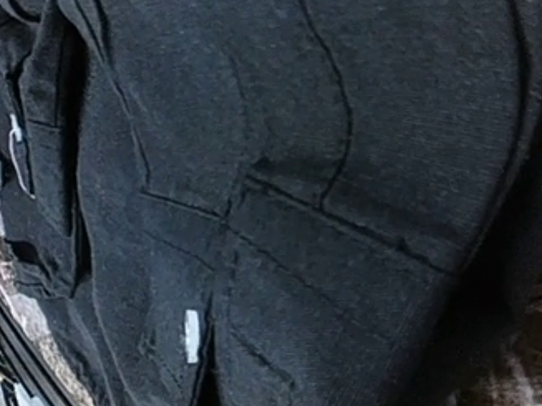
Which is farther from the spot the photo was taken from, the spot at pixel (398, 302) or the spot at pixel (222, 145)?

the spot at pixel (222, 145)

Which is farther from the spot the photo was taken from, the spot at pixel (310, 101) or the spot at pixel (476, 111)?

the spot at pixel (310, 101)

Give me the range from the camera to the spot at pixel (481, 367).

9.1 cm

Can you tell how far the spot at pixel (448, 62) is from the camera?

7.4 cm

